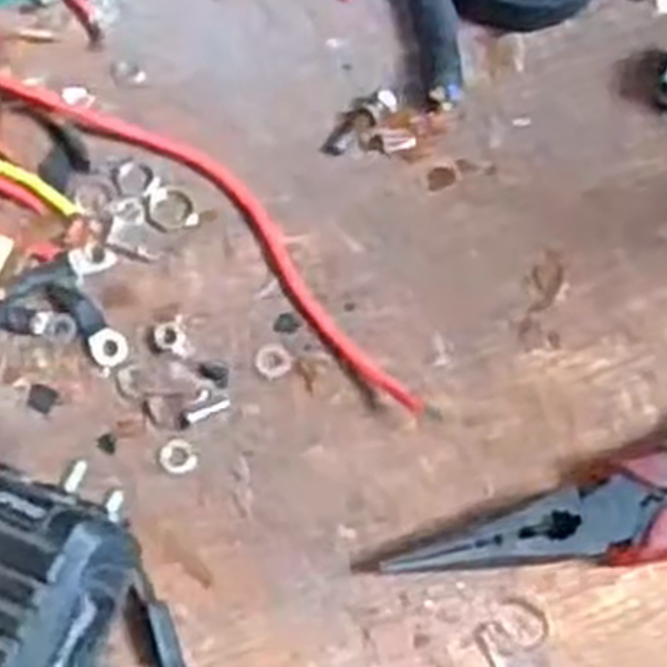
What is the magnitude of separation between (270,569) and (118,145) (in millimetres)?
134

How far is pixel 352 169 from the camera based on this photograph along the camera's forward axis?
1.239 feet

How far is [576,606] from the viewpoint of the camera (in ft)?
1.12

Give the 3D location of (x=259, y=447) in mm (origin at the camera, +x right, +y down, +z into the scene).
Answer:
(-21, 32, 349)

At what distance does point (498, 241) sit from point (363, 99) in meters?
0.06

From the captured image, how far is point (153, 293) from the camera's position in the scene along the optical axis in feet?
1.19

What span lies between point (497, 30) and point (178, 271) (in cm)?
12.7

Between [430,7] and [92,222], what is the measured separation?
12.5cm

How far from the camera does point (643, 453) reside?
0.34 m

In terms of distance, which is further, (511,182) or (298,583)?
(511,182)

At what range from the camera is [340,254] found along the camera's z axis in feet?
1.22

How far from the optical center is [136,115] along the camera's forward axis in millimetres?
379

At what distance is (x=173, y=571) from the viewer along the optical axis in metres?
0.34

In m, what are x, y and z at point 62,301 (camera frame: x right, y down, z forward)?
(-0.078, -0.009, 0.357)

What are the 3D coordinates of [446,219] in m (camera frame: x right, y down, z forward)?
(0.033, -0.034, 0.376)

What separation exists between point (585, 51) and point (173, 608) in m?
0.21

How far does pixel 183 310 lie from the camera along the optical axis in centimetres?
36.2

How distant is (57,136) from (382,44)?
105mm

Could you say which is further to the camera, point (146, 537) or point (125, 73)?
point (125, 73)

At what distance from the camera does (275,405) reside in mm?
353
